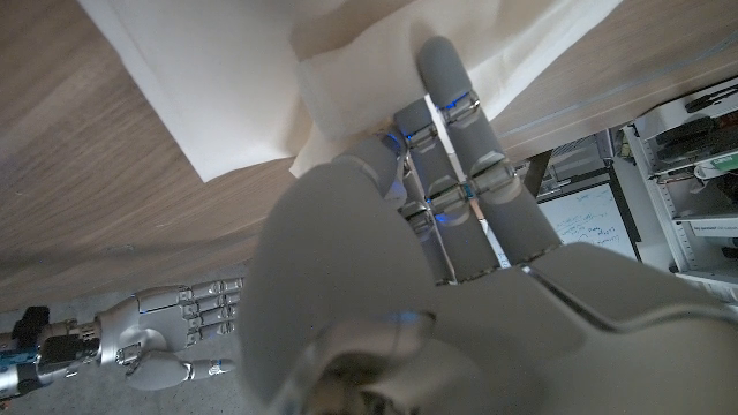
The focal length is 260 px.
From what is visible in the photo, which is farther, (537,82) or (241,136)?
(537,82)

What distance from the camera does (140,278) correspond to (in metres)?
0.642

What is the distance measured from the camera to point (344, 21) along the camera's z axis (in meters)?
0.122

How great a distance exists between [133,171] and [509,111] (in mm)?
367

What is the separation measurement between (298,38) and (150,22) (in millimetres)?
58

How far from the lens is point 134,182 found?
0.213 m

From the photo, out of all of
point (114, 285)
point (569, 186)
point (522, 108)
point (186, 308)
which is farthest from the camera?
point (569, 186)

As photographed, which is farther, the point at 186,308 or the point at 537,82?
the point at 186,308

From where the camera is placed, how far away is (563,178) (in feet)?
6.019

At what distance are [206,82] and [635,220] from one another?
8.544ft

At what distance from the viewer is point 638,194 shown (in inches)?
71.68

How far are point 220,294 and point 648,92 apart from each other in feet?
2.360

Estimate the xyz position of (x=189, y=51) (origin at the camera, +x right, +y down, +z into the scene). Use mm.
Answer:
(-83, -72, 118)

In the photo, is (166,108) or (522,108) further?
(522,108)

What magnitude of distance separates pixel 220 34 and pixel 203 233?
37.9 cm

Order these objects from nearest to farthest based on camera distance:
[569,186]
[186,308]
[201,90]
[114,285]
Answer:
[201,90], [186,308], [114,285], [569,186]

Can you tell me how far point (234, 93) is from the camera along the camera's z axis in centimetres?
14.5

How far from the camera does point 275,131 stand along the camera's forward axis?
0.564 feet

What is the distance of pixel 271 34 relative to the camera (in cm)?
12.1

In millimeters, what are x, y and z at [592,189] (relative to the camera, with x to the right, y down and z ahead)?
(1537, -195, 1770)

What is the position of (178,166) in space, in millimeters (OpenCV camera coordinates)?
(-156, -40, 208)

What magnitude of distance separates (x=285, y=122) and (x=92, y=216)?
0.235 m

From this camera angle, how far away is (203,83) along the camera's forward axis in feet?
0.441
